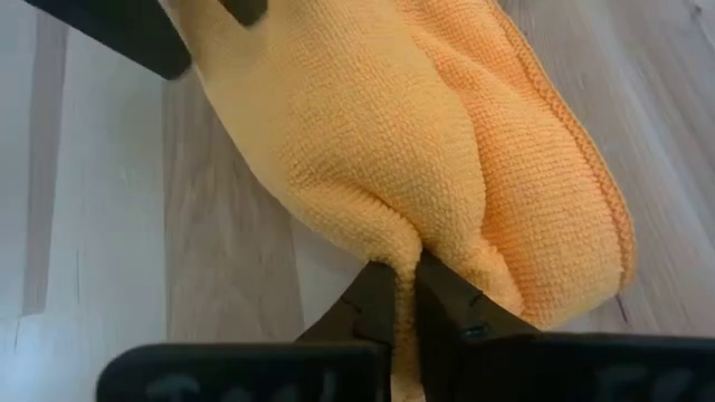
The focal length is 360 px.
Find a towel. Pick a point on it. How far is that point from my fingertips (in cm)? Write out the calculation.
Where the fingertips would meet: pixel (394, 264), depth ≈ 10.9 cm
Towel: pixel (408, 134), depth ≈ 9.6 cm
Forward = object depth - fingertip depth = 9.6 - 10.9 = -1.3 cm
Right of the fingertips ≈ 0.3 cm
Down from the fingertips ≈ -3.7 cm
Total distance = √(forward² + right² + down²) = √((-1.3)² + 0.3² + (-3.7)²) = 3.9 cm
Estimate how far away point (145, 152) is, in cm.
12.8
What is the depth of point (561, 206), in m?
0.100
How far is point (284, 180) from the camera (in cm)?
10.9
